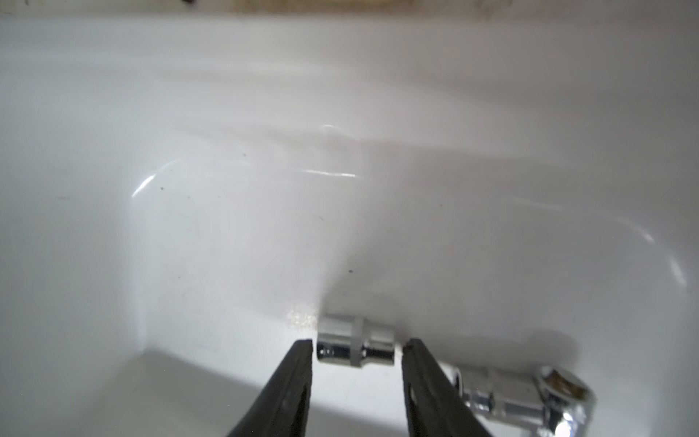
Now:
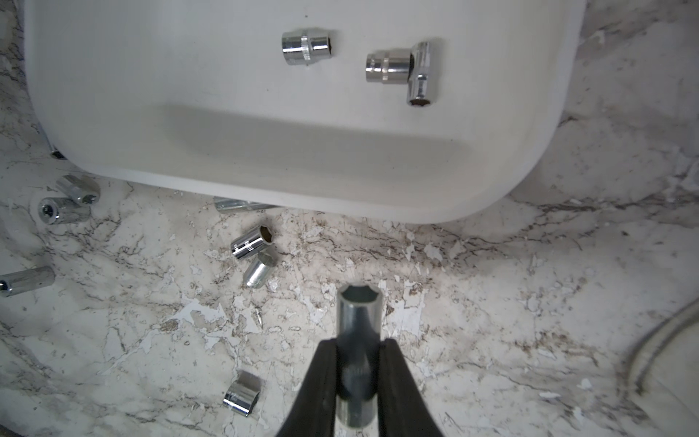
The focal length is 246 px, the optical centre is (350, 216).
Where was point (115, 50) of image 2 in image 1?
[59, 345]
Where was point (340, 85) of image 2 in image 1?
hidden
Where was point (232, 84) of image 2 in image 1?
[242, 343]
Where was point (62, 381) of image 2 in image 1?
out of view
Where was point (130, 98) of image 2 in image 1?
[94, 382]
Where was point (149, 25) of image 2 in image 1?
[113, 260]
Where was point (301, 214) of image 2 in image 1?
out of view
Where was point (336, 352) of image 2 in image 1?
on the gripper
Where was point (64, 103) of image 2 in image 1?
out of view
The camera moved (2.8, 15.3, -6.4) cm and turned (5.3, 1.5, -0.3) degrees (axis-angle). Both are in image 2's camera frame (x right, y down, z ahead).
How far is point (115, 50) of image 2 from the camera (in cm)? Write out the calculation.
Same point in image 1: (59, 345)
Lens distortion: small, but non-square pixels can throw off triangulation
Estimated depth: about 15.3 cm
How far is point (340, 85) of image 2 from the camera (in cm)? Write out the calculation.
Same point in image 1: hidden, so can't triangulate
Estimated depth: about 16.0 cm
